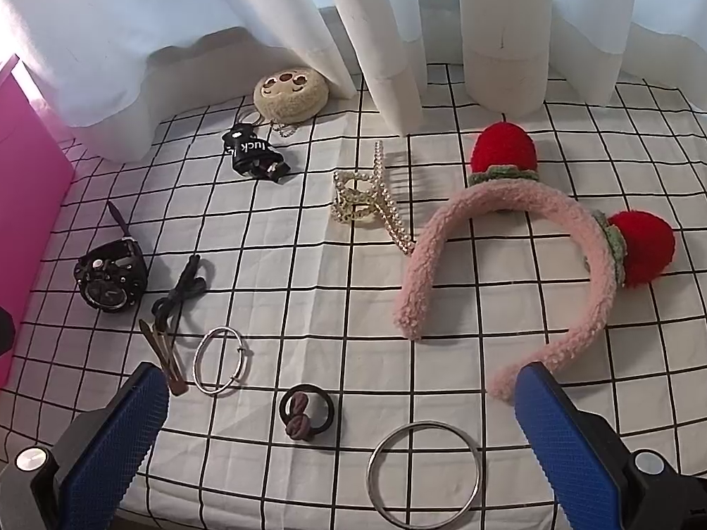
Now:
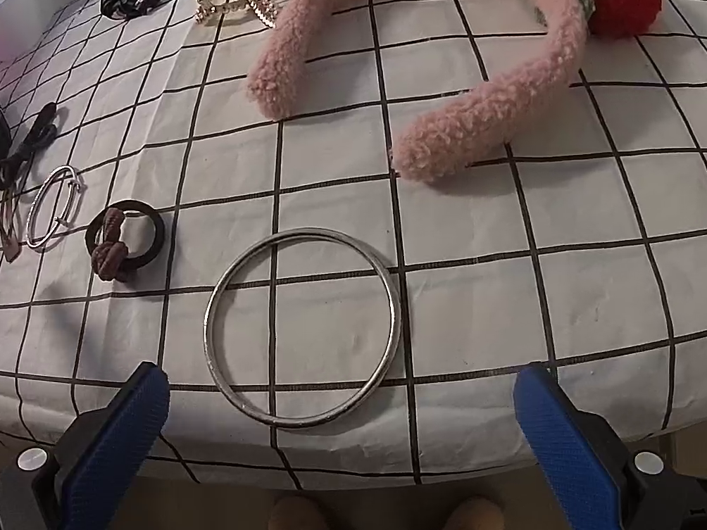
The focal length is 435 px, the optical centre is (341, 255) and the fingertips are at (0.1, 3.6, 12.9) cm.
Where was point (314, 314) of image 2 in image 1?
[434, 471]
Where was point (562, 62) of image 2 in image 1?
[594, 334]
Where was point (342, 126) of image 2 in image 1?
[453, 350]
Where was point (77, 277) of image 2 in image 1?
[257, 426]
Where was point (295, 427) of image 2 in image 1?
out of view
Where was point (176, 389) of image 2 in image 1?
[346, 508]
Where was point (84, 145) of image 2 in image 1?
[242, 311]
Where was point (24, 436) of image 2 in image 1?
[194, 525]
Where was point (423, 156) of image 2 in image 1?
[506, 393]
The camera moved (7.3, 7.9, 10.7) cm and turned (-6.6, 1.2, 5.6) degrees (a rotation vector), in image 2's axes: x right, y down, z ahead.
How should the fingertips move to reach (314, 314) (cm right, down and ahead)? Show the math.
Match in image 1: (434, 471)
Lens distortion: too large to triangulate
Depth by eye ≈ 14.9 cm
Right of the camera = (x - centre x) × depth / focal length = (314 - 341) × 14.9 / 435 = -0.9 cm
Down from the camera = (y - centre y) × depth / focal length = (314 - 255) × 14.9 / 435 = 2.0 cm
From the fingertips = (right, down, depth) - fingertips = (-0.9, 2.0, 14.9) - (0.1, 3.6, 12.9) = (-1.0, -1.6, 2.0) cm
Would closing now pinch that exact spot? no
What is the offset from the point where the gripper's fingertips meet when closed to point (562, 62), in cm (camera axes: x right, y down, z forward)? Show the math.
Match in image 1: (594, 334)
Lens distortion: too large to triangulate
Depth by eye ≈ 13.6 cm
Right of the camera ≈ 8.3 cm
Down from the camera ≈ -7.3 cm
From the fingertips = (right, down, depth) - fingertips = (8.3, -7.3, 13.6) - (0.1, 3.6, 12.9) = (8.2, -10.9, 0.7) cm
Would closing now pinch that exact spot? no
